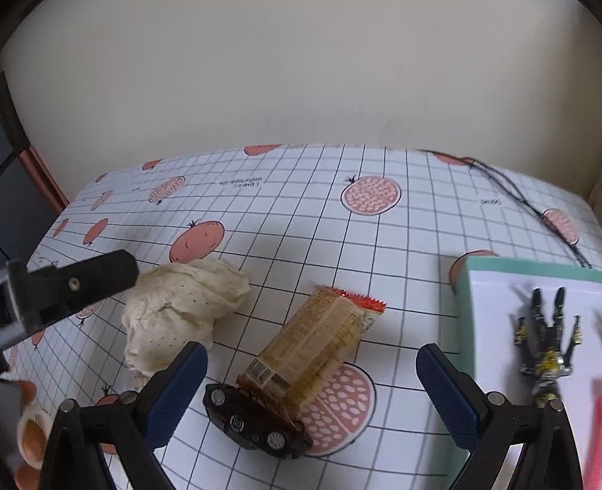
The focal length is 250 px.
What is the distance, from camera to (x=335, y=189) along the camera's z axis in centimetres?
27.8

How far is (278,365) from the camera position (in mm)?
137

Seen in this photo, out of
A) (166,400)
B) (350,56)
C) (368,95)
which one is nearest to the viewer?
(166,400)

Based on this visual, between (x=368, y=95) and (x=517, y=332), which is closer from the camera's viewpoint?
(x=517, y=332)

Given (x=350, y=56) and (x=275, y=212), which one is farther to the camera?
(x=350, y=56)

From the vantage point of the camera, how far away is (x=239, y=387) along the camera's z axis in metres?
0.152

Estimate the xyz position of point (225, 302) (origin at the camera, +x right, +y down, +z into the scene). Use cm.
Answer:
(-5.1, 3.8, 16.1)

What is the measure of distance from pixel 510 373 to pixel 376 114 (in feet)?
1.260

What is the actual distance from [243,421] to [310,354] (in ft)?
0.185

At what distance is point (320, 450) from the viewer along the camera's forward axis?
0.388ft

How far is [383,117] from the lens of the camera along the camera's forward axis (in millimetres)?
356

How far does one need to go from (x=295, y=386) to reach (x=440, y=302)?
0.124 m

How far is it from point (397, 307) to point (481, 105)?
346 mm

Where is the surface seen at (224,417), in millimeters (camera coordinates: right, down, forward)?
(-46, 98, 117)

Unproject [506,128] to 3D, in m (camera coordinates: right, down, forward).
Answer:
(0.321, -0.197, 0.272)

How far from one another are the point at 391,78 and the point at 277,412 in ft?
1.370

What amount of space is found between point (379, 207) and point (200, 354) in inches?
8.46

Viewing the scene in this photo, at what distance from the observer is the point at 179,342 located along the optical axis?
13.0 cm

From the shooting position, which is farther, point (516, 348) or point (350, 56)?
point (350, 56)

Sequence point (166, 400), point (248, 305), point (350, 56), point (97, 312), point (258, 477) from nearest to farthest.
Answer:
point (166, 400), point (258, 477), point (248, 305), point (97, 312), point (350, 56)

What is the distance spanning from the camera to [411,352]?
0.150 meters

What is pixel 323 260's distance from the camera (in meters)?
0.216

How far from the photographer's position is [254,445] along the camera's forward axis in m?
0.106
